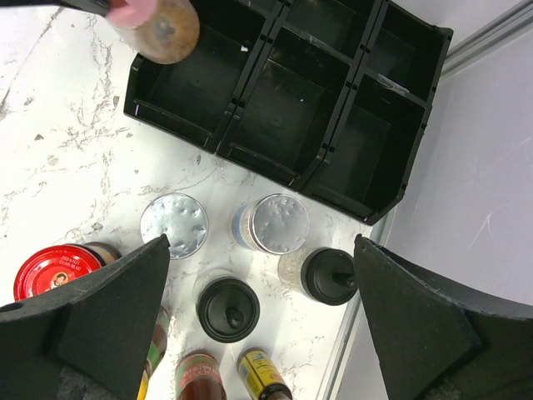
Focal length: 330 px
1. Left or right of the gripper: the bottle seen at (198, 381)? Tell me briefly.
Left, I think.
2. Check the distance from my fingertips to the silver-capped jar seen at (272, 225). Answer in a sentence.
That's about 5.9 inches.
3. What is the depth value of the silver cap seen at (175, 214)? Tell me briefly.
Somewhere near 10.9 inches.
4. What is the separation between the fingertips and the red-capped jar seen at (54, 266)? Tell me briefly.
approx 8.1 inches
